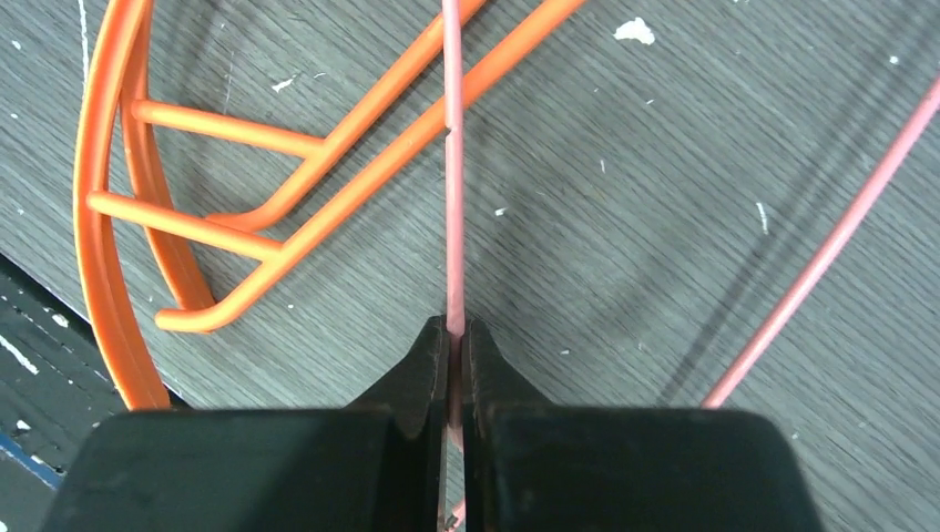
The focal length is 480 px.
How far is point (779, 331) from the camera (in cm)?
14.4
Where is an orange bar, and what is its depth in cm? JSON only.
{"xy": [115, 205], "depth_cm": 13.4}
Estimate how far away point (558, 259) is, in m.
0.148
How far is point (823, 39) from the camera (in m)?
0.128
